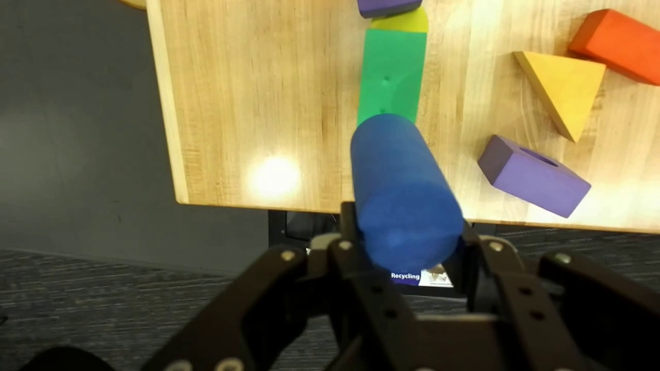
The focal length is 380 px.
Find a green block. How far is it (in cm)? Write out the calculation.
Pixel: (390, 78)
Edge pixels: (362, 76), (420, 82)
Span in the image = sqrt((420 - 362)^2 + (82 - 76)^2) = 58 px
Real span: about 3.6 cm
Distance = focal length * real span / span in the image = 380 * 3.6 / 58 = 23.6 cm
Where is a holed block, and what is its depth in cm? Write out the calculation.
Pixel: (536, 177)
Edge pixels: (482, 154), (581, 199)
Span in the image = sqrt((581 - 482)^2 + (199 - 154)^2) = 109 px
Real span: about 10.1 cm
Distance = focal length * real span / span in the image = 380 * 10.1 / 109 = 35.2 cm
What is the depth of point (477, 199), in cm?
43.6
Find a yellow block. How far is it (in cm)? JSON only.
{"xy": [407, 23], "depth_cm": 24.8}
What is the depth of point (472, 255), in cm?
13.3
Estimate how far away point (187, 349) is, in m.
0.081
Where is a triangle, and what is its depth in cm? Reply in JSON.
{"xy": [564, 90], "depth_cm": 34.8}
